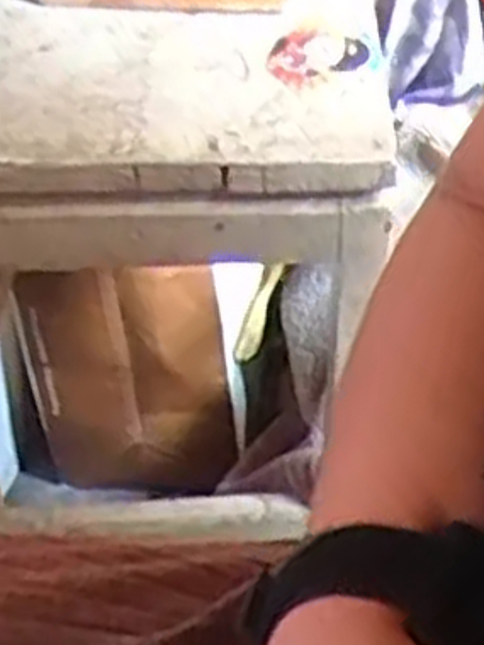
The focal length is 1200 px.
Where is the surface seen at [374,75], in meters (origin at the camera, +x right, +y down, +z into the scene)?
(0.069, -0.129, 0.619)

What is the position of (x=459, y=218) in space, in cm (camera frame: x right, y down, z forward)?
(6.5, -3.1, 35.5)

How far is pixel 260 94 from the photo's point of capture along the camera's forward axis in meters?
0.608

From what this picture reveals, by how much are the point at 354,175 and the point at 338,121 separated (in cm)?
3.6

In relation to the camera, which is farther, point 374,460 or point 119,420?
point 119,420

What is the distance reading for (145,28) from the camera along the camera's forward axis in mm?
657

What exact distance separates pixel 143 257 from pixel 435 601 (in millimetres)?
369

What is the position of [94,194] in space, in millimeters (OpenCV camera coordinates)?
(-69, -60, 567)

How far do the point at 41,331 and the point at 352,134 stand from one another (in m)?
0.354

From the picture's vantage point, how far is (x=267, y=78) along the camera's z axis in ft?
2.040

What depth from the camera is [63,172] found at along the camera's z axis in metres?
0.565

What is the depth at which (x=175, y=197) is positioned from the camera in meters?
0.569

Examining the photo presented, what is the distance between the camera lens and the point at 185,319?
2.873 ft

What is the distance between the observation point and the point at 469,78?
1.011m

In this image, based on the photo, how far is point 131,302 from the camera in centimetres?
84.4

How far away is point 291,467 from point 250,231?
27.2 centimetres

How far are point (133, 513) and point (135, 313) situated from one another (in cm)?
15.8

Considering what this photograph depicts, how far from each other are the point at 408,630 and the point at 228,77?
0.414 metres

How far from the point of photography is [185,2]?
0.670 m
